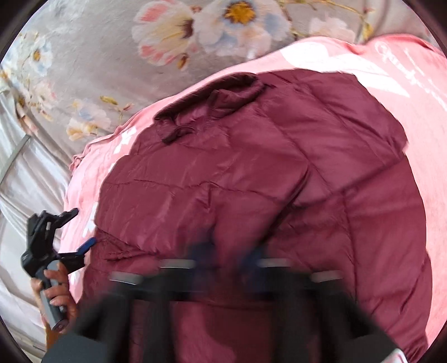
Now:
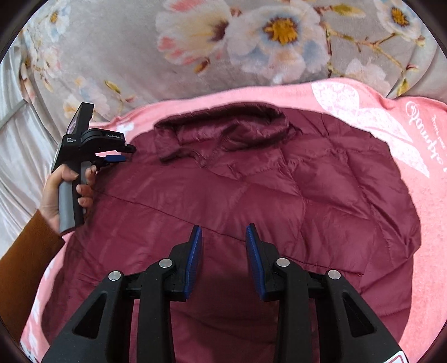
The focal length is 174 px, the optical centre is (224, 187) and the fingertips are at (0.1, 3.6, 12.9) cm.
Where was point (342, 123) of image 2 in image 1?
[312, 71]
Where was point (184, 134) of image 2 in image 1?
[181, 119]
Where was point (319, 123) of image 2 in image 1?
[290, 77]
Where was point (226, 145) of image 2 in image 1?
[214, 114]
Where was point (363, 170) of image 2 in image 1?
[324, 92]
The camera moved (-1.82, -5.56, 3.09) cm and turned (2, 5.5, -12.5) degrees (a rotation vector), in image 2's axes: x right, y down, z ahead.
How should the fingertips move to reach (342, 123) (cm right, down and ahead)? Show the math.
Same point in image 1: (312, 71)
Lens distortion: too large to triangulate
Depth ≈ 21.3 cm
Right of the camera ≈ 18.4 cm
Down from the camera ≈ -10.1 cm
Offset = (right, down, depth) − fingertips = (18.4, -10.1, 21.3) − (0.1, 3.6, 12.9) = (18.3, -13.7, 8.4) cm
Between the fingers? no
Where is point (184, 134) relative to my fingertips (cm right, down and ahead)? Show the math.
Same point in image 1: (181, 119)
Lens distortion: too large to triangulate
Depth ≈ 31.3 cm
Right of the camera ≈ -7.7 cm
Down from the camera ≈ -10.0 cm
Offset = (right, down, depth) − fingertips = (-7.7, -10.0, 31.3) − (0.1, 3.6, 12.9) = (-7.8, -13.6, 18.4) cm
Between the fingers? no
